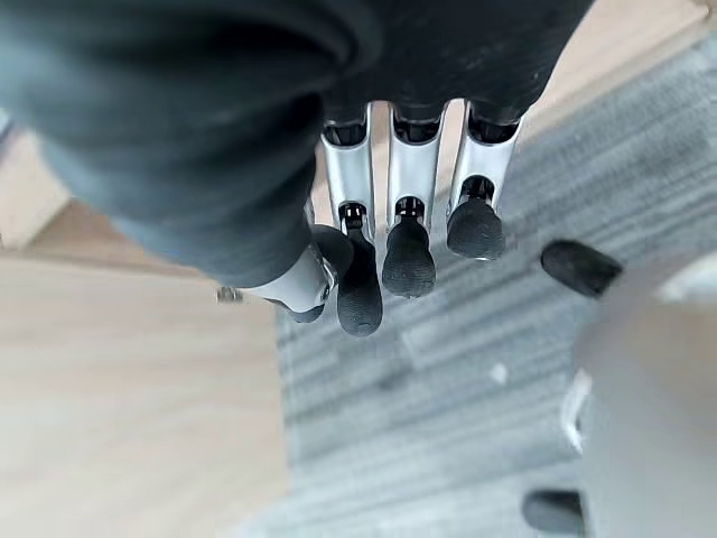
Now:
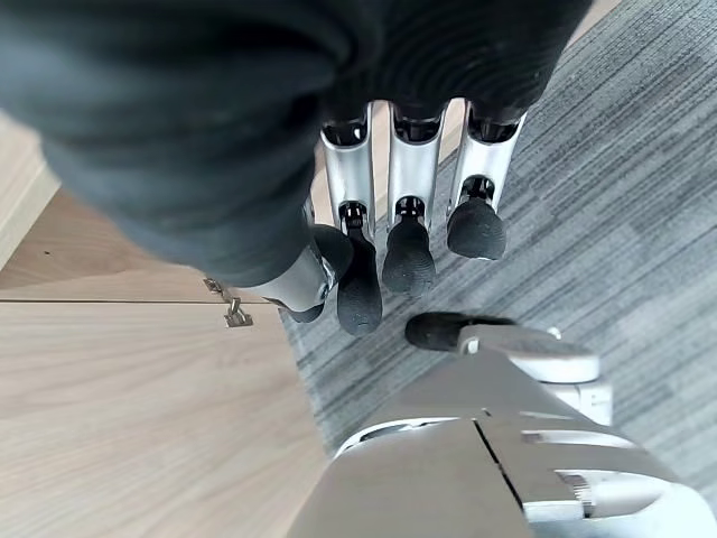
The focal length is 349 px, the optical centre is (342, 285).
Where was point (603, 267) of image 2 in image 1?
[568, 327]
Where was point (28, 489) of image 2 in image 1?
[33, 395]
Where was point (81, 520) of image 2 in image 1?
[66, 426]
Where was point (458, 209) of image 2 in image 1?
on the gripper
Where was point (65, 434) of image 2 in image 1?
[68, 362]
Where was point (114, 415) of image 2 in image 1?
[108, 355]
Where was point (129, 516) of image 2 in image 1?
[102, 432]
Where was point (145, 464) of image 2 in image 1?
[123, 397]
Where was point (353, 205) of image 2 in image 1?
on the gripper
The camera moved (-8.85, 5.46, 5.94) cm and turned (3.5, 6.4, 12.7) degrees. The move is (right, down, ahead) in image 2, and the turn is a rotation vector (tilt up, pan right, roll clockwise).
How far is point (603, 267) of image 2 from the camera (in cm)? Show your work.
In image 1: (568, 327)
Lens distortion: small
Without the rotation = (568, 327) rotated by (-3.5, -6.4, -12.7) degrees = (523, 301)
Disparity in x = 523 - 603 = -80 px
Pixels from centre = 523 - 342 = 181 px
Depth = (focal length * move right - pixels from centre * move ahead) / disparity = (349 * (-8.85) - 181 * 5.94) / (-80) = (-3088.65 - 1075.14) / (-80) = -4163.79 / (-80) = 52.0 cm
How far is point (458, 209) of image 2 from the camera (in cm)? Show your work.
In image 1: it moves with the camera, so can't triangulate
Depth ≈ 13.0 cm
